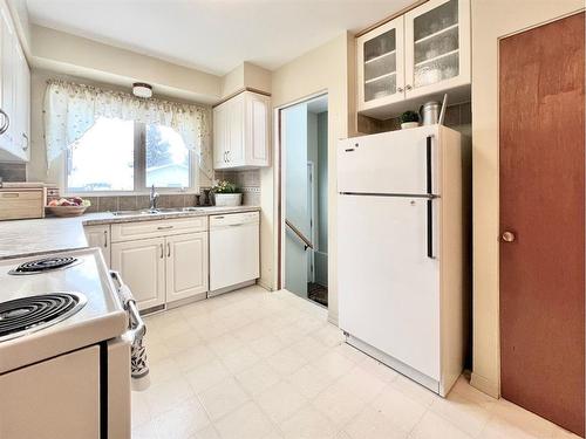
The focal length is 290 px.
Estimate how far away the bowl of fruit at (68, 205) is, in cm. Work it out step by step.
Edges: (46, 208), (90, 205)
True span ≈ 37.7 cm
Apparent span = √((90 − 46)² + (208 − 205)²) = 44 px
Depth = focal length × true span / apparent span = 290 × 37.7 / 44 = 248.5 cm
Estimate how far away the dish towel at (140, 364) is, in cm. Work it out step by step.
Edges: (138, 339), (141, 391)
True span ≈ 14.7 cm
Apparent span = √((141 − 138)² + (391 − 339)²) = 52 px
Depth = focal length × true span / apparent span = 290 × 14.7 / 52 = 82.0 cm
